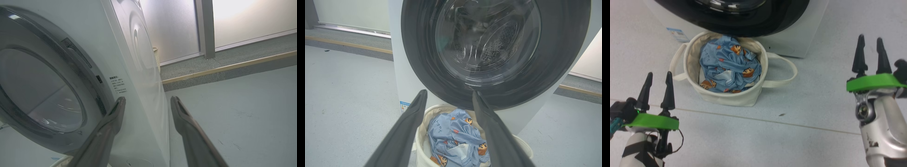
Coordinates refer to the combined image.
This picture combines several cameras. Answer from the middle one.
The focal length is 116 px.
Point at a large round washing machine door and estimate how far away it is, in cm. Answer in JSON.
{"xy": [416, 58], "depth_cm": 37.7}
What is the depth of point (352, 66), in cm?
102.8
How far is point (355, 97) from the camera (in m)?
0.73
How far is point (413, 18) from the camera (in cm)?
31.8
